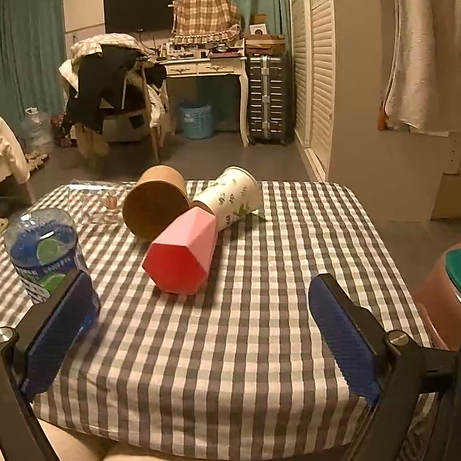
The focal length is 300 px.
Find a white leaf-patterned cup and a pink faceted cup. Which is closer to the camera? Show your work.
White leaf-patterned cup: at (233, 196), depth ~ 38.3 cm
Pink faceted cup: at (182, 257), depth ~ 27.7 cm
Compare the depths: 27.7 < 38.3
Closer: pink faceted cup
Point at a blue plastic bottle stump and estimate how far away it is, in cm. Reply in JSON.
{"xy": [46, 254], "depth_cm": 22.4}
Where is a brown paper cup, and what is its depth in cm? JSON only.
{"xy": [156, 208], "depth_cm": 40.9}
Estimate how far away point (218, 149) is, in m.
2.30
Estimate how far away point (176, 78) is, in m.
2.58
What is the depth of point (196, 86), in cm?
260.5
